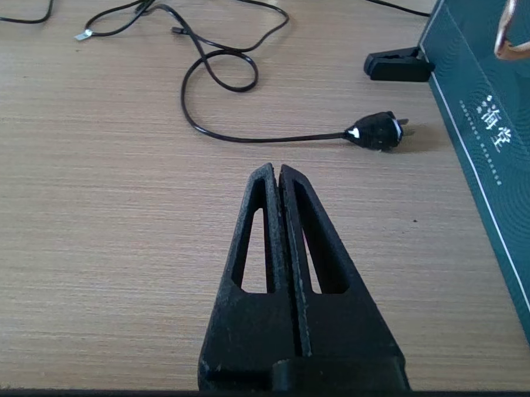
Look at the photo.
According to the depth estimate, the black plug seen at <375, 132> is 0.339m from the camera.
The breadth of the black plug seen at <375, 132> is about 0.045m.
